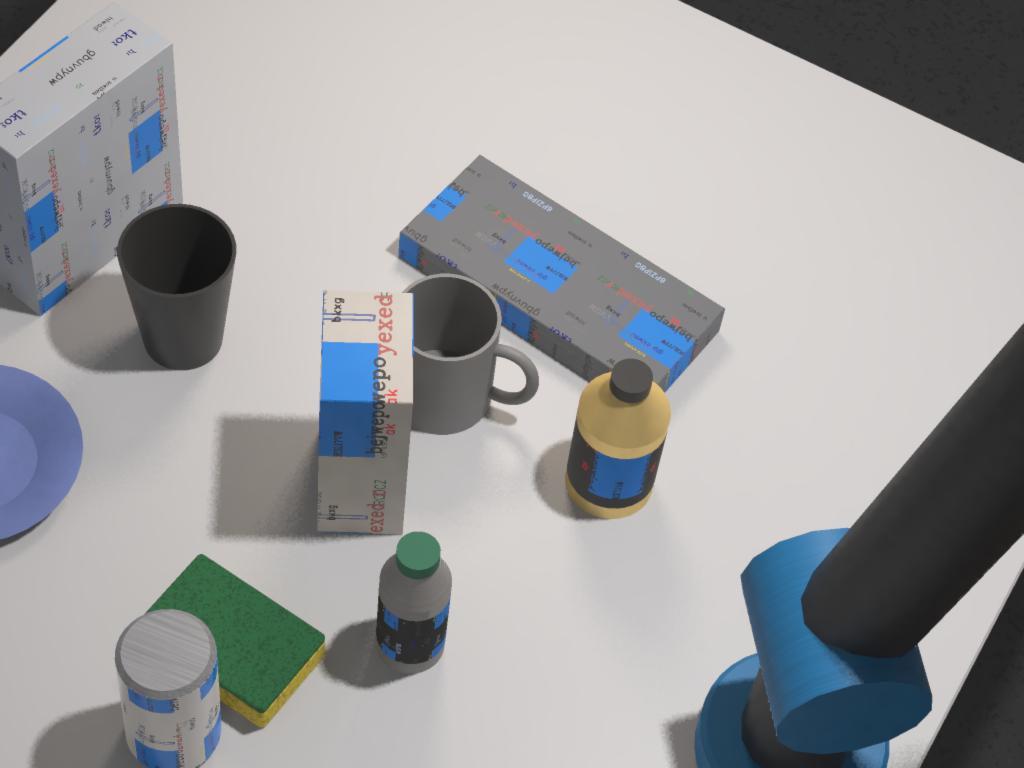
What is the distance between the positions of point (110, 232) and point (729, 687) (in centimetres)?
60.4

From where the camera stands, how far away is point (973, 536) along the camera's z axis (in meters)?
1.269

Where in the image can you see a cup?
[178, 266]

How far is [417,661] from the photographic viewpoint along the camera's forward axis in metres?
1.576

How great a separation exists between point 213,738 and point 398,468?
22.8 cm

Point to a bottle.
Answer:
(413, 605)

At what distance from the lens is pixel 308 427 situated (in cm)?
170.2

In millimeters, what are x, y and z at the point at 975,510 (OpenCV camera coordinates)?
(261, 71, 1253)

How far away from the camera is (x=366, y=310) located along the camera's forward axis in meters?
1.551

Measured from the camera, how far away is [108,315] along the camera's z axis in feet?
5.728

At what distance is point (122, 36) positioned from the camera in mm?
1656

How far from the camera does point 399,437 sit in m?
1.545

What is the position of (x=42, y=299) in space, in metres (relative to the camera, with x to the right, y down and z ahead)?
(-0.365, -0.066, 1.726)

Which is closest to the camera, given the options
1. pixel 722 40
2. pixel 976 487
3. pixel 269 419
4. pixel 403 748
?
pixel 976 487

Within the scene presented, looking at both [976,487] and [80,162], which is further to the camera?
[80,162]

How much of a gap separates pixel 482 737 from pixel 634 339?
0.349 meters

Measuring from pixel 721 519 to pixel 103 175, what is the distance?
0.538 m

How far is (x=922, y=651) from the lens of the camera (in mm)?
1635

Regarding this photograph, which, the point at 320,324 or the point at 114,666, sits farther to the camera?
the point at 320,324
